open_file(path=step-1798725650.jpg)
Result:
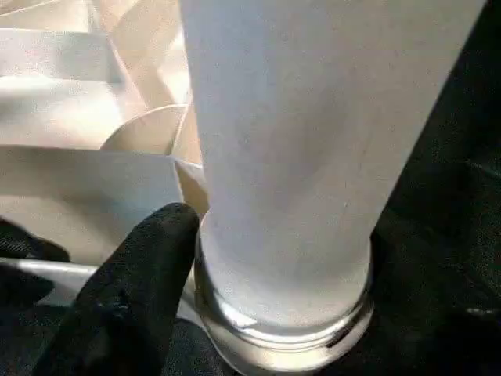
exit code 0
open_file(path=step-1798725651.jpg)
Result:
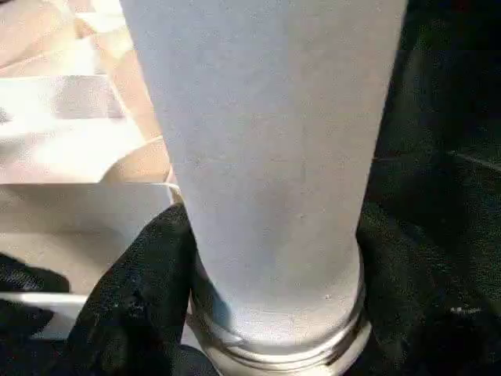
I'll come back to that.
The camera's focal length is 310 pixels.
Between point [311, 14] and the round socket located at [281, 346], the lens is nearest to point [311, 14].
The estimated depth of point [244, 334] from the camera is 83 mm.
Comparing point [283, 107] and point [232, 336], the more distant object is point [232, 336].
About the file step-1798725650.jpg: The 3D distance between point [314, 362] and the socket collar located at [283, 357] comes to 9 mm.
